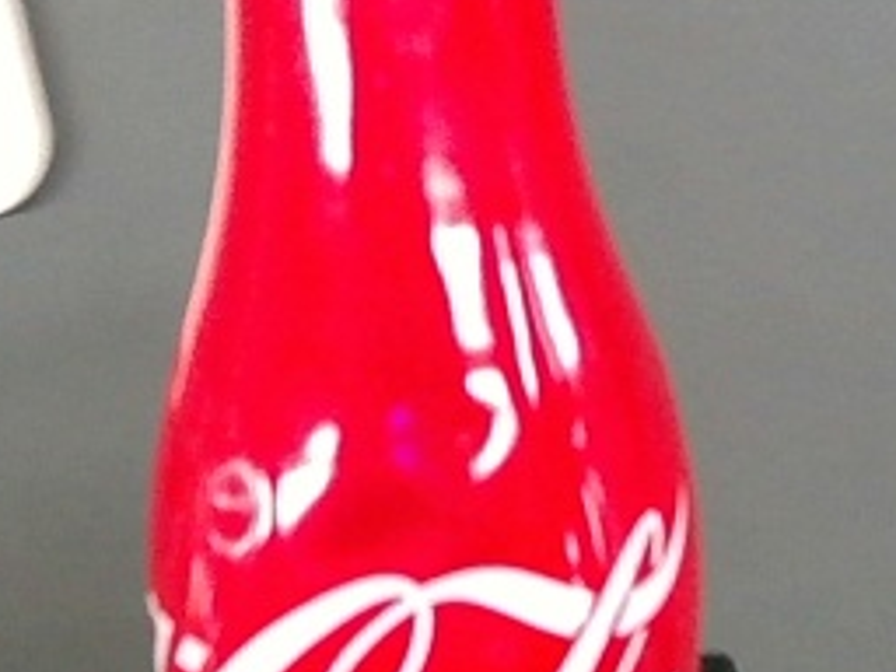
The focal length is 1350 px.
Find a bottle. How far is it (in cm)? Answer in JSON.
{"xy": [425, 551], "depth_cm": 10.6}
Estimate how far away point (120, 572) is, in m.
0.59
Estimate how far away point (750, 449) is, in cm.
58.4
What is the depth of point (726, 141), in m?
0.55
